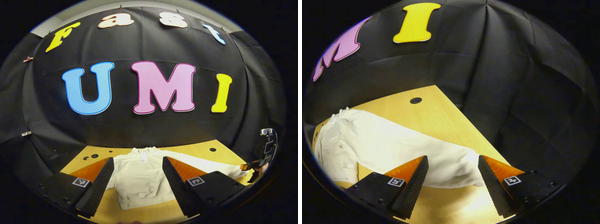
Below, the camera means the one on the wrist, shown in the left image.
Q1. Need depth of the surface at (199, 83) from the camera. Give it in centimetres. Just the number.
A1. 48.3

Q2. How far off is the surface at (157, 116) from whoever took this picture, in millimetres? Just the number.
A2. 551

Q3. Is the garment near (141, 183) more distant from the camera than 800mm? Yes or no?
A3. No

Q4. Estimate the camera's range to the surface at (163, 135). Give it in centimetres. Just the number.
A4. 61.1

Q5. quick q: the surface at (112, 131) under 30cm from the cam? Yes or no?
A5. No

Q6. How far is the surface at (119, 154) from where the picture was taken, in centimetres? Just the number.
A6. 59.6

